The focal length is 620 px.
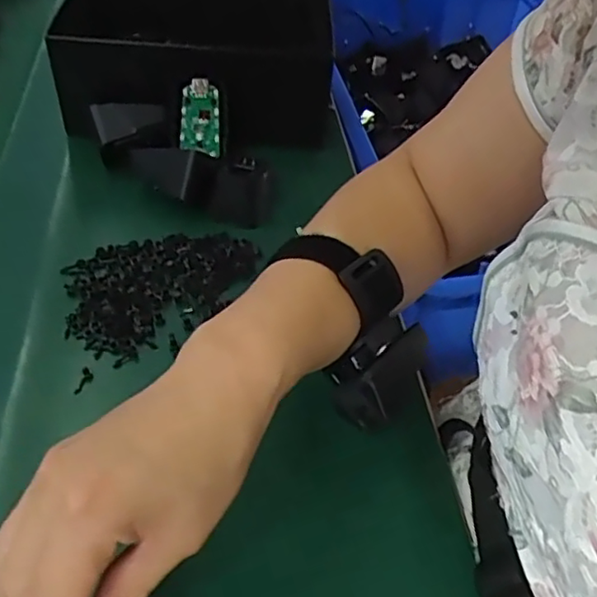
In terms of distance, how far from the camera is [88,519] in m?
0.206

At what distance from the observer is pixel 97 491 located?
0.208 meters

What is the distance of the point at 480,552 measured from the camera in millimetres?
315

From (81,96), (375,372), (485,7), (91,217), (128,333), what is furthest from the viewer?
(485,7)

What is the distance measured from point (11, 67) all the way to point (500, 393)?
0.703 m

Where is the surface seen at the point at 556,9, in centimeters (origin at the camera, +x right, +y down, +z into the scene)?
(11.0, -12.4, 26.6)

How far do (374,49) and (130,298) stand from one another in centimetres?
65.1

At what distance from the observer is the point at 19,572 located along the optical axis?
216 millimetres

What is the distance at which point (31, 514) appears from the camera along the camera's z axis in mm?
218

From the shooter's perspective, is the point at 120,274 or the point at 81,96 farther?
the point at 81,96

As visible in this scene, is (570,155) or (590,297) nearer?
(590,297)

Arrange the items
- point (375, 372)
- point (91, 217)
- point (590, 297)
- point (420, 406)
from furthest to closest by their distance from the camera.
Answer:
point (91, 217)
point (420, 406)
point (375, 372)
point (590, 297)

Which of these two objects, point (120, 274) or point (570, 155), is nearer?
point (570, 155)

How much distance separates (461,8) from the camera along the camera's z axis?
892mm

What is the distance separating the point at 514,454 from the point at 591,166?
0.109m

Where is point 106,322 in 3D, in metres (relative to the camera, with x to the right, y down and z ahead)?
(-0.123, 0.015, 0.399)

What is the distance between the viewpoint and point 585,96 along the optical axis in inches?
8.86

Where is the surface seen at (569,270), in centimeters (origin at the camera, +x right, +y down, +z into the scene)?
(8.7, -0.9, 19.9)

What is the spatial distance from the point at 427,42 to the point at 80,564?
86.6 centimetres

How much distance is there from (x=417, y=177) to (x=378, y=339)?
0.328 ft

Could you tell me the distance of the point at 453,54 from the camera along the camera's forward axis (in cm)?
90.7

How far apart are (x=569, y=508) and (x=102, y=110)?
1.481ft

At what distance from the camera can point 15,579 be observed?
21.7cm
